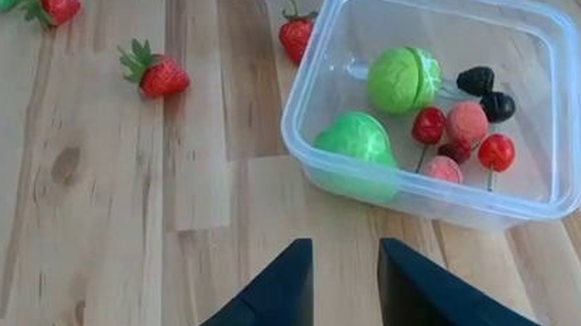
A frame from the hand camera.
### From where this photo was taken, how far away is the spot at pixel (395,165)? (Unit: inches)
11.7

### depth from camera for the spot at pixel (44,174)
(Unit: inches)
12.0

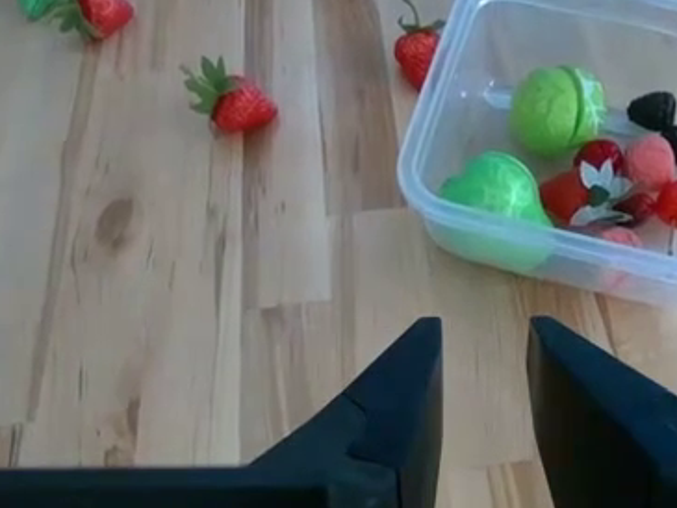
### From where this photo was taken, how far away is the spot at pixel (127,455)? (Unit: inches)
10.6

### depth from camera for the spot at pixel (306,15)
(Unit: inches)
15.2

